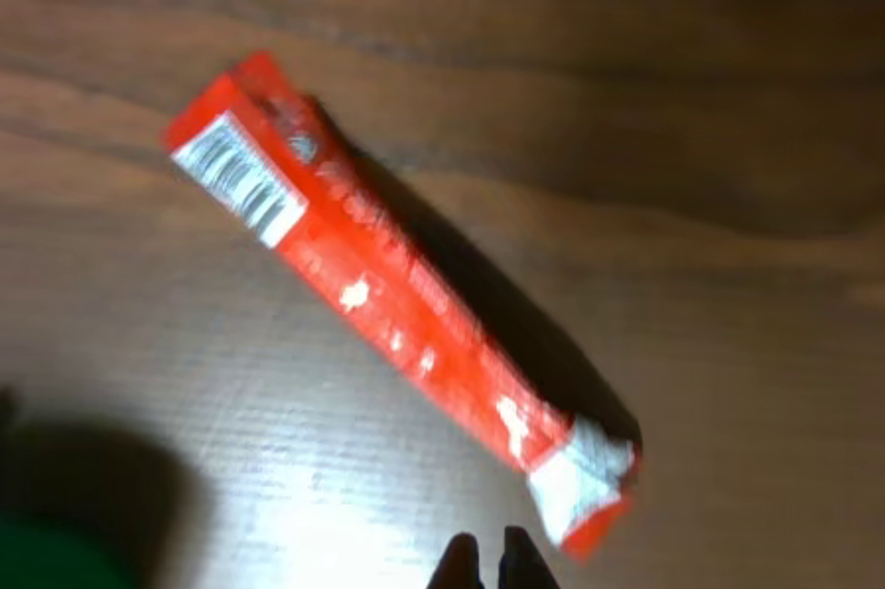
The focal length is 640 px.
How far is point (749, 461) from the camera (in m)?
0.175
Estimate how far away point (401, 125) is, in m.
0.157
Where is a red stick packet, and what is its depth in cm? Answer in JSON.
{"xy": [255, 146], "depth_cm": 15.0}
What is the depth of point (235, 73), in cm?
15.5
